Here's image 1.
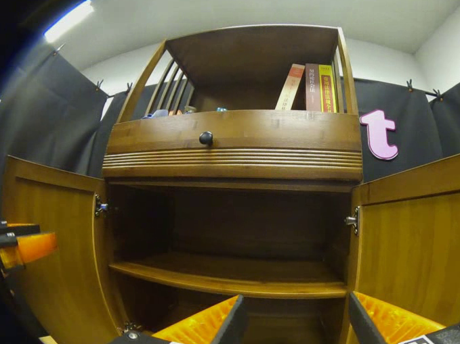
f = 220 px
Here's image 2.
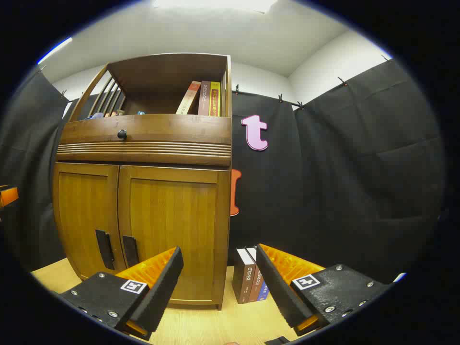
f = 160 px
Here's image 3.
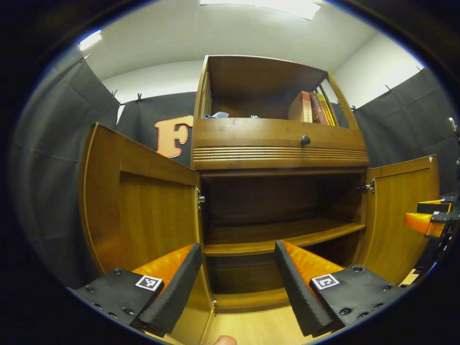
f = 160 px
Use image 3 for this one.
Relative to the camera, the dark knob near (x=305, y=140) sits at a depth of 14.0 inches.
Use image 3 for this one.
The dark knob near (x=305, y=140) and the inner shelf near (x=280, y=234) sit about 14.6 inches from each other.
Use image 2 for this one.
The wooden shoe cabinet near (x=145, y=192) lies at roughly 12.8 inches from the camera.
